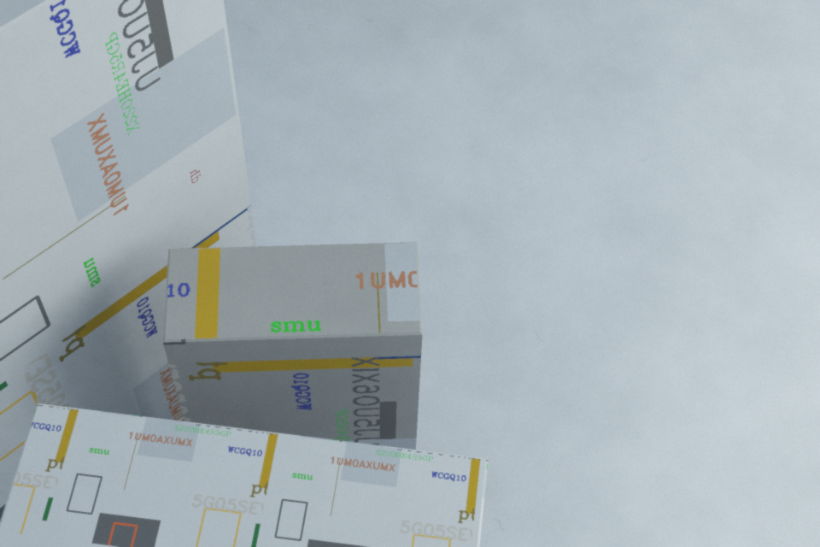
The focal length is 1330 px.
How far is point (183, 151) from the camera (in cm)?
51.0
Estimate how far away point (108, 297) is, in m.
0.538
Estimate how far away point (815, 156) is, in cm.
77.2
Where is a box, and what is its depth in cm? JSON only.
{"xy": [298, 339], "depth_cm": 49.8}
